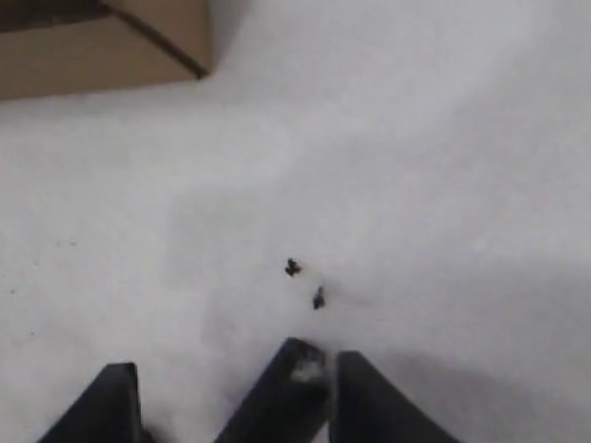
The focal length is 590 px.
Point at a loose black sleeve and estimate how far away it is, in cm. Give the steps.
Pixel: (271, 419)
Edges: (245, 397), (309, 442)
Apparent size = √((309 - 245)² + (442 - 397)²) = 78 px
Actual size ≈ 1.7 cm
Depth = focal length × actual size / apparent size = 590 × 1.7 / 78 = 12.9 cm
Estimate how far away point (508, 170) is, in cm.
12.7
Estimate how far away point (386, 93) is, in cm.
13.3
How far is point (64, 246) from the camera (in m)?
0.154
